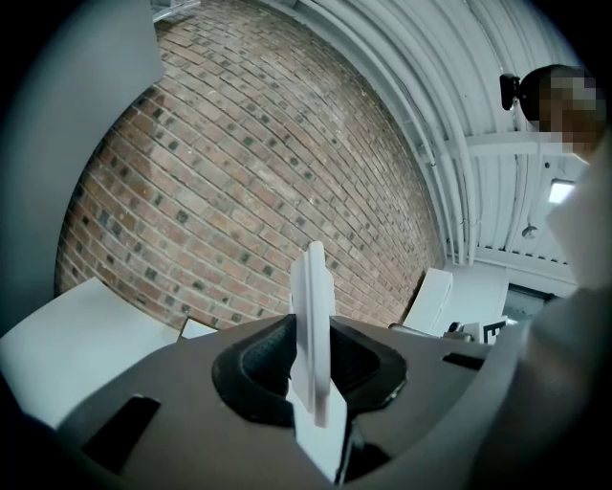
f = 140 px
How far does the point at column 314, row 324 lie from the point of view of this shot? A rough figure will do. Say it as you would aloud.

seventy-seven millimetres

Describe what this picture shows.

A wide-angle gripper camera view shows black gripper fingers around a thin white piece, with a brick wall, a white ribbed ceiling and a person with dark hair at the right edge.

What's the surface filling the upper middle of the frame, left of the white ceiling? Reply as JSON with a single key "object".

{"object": "brick wall"}

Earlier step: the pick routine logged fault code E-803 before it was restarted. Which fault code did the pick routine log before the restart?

The pick routine logged fault code E-803.

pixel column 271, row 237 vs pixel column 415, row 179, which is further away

pixel column 415, row 179

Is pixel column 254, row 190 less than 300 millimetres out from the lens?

no

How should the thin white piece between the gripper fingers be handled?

Grip lightly and avoid bending it.

